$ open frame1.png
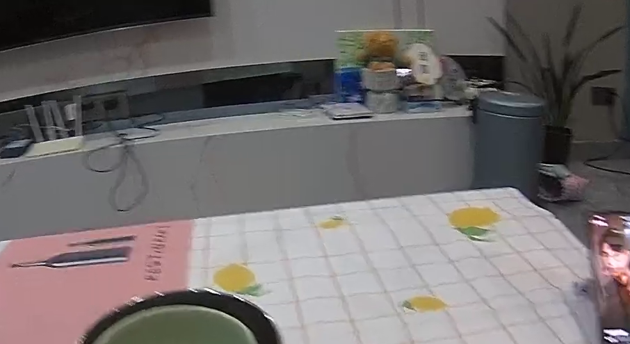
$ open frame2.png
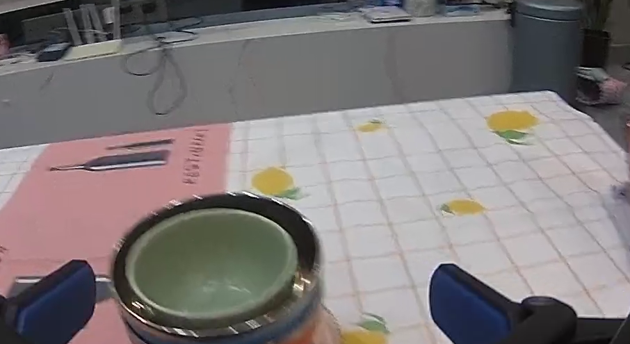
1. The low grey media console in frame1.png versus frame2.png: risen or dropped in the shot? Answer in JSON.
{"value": "dropped"}
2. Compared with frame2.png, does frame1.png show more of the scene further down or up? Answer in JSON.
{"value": "up"}
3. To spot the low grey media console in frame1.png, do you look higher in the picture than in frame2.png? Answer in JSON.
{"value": "no"}
